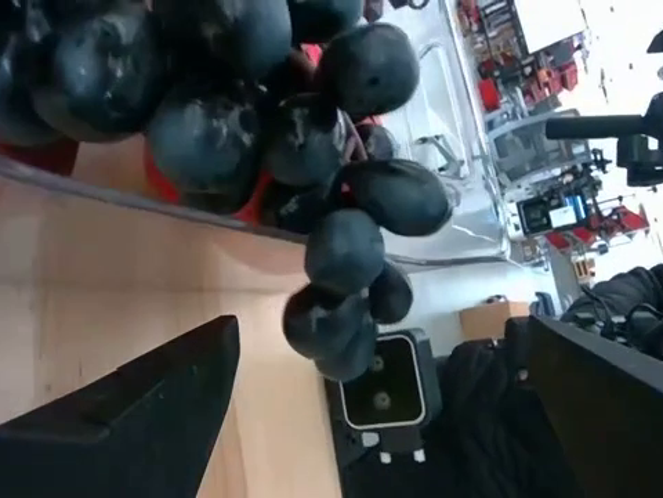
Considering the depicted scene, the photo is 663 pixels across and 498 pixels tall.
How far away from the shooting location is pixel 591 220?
4.374 m

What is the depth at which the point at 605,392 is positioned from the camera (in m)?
0.078

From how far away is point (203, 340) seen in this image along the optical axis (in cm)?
8.8

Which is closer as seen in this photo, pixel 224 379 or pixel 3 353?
pixel 224 379

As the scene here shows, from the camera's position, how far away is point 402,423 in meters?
0.208

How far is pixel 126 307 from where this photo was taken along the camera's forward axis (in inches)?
6.01

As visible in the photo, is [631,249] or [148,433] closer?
[148,433]

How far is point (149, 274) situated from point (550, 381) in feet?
0.439

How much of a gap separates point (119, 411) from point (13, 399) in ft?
0.265

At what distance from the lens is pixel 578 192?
14.226ft

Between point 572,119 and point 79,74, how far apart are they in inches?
23.99

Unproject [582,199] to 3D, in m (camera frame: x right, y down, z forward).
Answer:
(2.480, -0.485, 4.336)

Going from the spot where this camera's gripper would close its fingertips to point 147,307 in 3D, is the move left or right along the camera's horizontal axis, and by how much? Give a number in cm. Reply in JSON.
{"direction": "left", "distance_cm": 7.8}

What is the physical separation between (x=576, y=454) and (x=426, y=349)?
0.136 metres

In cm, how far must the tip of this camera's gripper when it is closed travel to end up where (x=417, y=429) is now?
12.2

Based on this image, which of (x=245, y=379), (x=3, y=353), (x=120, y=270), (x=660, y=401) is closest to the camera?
(x=660, y=401)

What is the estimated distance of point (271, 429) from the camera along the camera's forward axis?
195mm

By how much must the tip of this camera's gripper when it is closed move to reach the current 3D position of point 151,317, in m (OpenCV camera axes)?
(-0.077, 0.004, 0.050)

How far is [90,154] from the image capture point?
0.151 meters

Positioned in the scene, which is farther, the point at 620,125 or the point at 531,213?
the point at 531,213

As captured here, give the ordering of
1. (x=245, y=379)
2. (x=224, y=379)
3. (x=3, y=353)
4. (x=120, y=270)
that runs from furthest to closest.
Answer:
(x=245, y=379) > (x=120, y=270) > (x=3, y=353) > (x=224, y=379)

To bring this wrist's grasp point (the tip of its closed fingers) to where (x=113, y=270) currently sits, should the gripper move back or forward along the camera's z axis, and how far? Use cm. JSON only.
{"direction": "forward", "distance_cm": 4.3}

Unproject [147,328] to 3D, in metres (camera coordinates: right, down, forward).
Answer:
(-0.064, 0.028, 0.157)

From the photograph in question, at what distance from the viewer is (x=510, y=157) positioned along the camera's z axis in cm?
324.9

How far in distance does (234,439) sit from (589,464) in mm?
133

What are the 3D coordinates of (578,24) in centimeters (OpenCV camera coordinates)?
(245.6, -223.7, 436.5)

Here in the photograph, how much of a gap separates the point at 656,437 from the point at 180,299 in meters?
0.151
